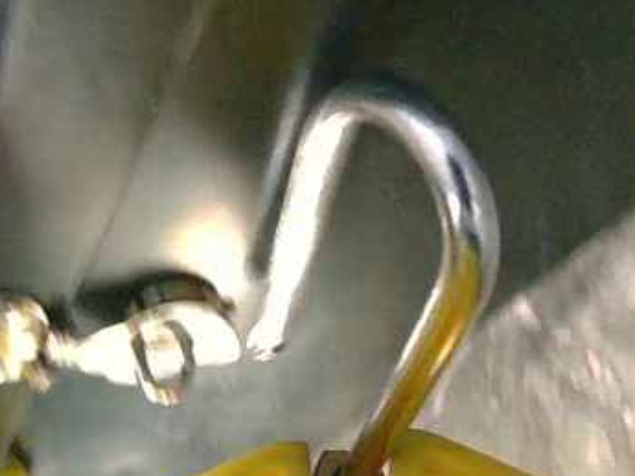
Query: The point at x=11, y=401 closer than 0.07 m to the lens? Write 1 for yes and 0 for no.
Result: 0
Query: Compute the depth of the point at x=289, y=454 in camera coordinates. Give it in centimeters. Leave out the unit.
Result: 8.6
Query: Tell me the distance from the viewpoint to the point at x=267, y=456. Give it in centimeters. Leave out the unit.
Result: 8.6
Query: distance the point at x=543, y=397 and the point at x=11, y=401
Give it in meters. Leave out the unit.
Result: 0.085
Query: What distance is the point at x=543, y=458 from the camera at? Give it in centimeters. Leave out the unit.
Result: 11.2
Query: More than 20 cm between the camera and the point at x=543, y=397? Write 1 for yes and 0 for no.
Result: 0
